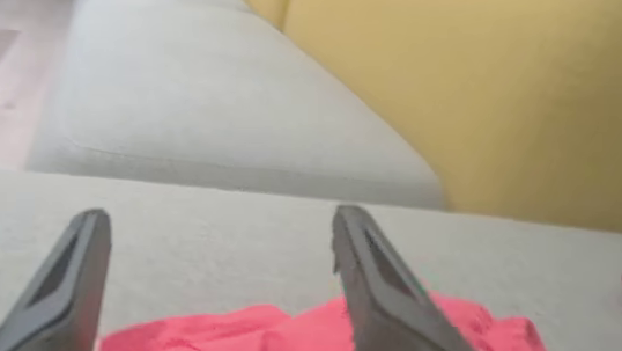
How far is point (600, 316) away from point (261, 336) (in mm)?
312

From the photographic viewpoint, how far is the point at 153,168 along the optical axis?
65.9cm

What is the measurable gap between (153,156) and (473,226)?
0.363m

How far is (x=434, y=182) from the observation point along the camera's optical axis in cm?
86.1

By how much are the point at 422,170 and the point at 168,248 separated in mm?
529

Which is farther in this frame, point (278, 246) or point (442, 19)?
point (442, 19)

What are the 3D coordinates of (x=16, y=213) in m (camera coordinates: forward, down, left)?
(0.402, 0.029, 0.223)

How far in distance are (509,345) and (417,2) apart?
2.683 ft

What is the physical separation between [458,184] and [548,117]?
0.538ft

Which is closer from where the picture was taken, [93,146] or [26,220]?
[26,220]

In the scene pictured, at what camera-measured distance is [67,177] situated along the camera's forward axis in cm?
48.2

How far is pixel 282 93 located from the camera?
0.919m

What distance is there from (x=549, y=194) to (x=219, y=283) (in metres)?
0.575

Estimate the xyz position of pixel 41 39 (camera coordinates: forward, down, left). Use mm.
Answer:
(2155, -552, 1090)

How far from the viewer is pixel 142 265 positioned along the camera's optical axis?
37.8cm

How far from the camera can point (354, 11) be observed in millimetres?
1274

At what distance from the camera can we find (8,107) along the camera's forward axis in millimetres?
1484

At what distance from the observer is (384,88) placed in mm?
1109

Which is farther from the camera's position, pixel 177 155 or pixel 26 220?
pixel 177 155

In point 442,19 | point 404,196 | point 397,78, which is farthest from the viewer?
point 397,78

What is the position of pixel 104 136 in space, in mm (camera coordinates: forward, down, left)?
(660, -48, 250)

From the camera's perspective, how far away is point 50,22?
8.076ft

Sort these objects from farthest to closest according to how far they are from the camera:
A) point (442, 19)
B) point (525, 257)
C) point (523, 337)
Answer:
1. point (442, 19)
2. point (525, 257)
3. point (523, 337)
